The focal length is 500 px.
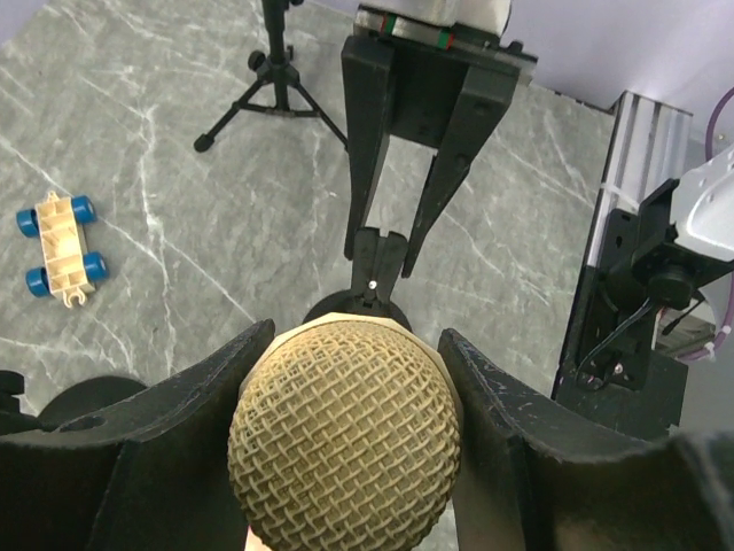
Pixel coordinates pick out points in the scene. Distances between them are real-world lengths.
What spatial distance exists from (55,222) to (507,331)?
17.74 inches

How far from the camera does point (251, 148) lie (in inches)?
21.69

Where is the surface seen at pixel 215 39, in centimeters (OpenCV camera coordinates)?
(-18.6, -28.9, 60.9)

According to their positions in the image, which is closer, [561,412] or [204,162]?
[561,412]

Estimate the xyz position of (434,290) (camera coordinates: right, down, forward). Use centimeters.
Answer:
(6.9, 1.6, 50.4)

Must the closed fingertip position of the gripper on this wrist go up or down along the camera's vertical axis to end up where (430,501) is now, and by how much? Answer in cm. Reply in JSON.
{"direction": "down", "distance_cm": 2.3}

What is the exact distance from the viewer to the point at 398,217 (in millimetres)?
535

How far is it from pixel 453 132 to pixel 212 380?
16.7 cm

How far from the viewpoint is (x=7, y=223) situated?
19.32 inches

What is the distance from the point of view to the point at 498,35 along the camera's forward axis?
0.673 ft

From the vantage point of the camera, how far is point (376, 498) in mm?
89

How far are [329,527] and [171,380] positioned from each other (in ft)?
0.14

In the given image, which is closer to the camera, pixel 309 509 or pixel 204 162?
pixel 309 509

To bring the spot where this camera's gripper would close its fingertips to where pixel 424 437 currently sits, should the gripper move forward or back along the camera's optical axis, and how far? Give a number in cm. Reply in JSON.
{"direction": "back", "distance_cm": 5.7}

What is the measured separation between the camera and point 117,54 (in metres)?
0.59

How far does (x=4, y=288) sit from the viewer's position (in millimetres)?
465

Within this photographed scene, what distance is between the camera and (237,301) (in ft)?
1.58

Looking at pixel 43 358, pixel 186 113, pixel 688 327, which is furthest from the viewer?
pixel 186 113

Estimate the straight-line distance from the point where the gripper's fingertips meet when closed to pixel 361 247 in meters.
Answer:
0.12

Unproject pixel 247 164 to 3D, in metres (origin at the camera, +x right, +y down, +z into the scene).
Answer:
(-0.130, -0.120, 0.543)

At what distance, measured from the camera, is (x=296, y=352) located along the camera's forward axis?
0.10m

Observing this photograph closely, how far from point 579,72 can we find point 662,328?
0.35m

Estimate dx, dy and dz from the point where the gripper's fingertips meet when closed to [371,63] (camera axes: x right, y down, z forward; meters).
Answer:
(0.004, -0.106, 0.055)

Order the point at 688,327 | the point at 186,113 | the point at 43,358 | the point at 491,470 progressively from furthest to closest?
the point at 186,113, the point at 688,327, the point at 43,358, the point at 491,470

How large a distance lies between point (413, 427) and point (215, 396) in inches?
1.47

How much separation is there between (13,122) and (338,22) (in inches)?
15.54

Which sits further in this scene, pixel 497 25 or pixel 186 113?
pixel 186 113
